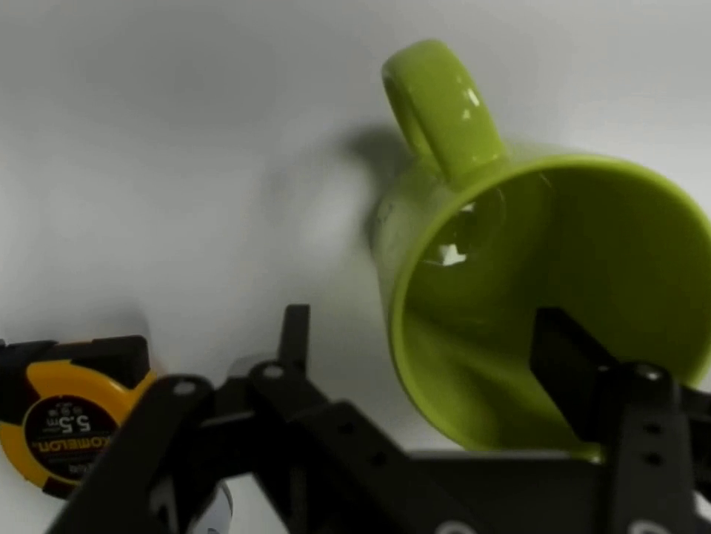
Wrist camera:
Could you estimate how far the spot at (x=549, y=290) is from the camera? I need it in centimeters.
Around 22.3 cm.
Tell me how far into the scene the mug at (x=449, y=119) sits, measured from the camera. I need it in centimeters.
Somewhere near 14.8 cm.
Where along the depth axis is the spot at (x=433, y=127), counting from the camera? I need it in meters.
0.149 m.
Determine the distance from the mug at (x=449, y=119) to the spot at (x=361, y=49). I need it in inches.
~3.1 in
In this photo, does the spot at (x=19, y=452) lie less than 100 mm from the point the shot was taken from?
no
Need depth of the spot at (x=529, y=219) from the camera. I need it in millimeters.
I'd say 225 mm.
